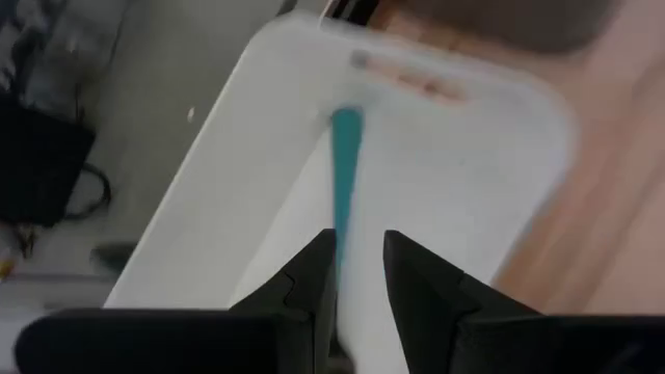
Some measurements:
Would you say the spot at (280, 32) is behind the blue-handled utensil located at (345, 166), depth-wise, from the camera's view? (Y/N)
N
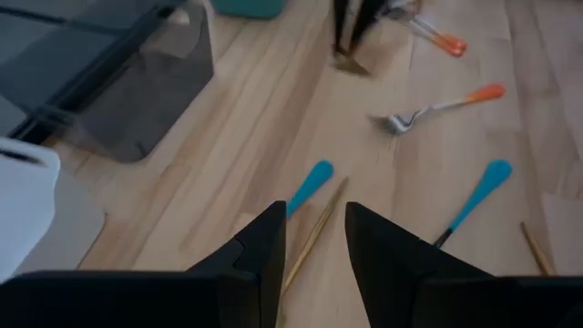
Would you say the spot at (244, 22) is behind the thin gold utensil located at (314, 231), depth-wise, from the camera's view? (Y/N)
Y
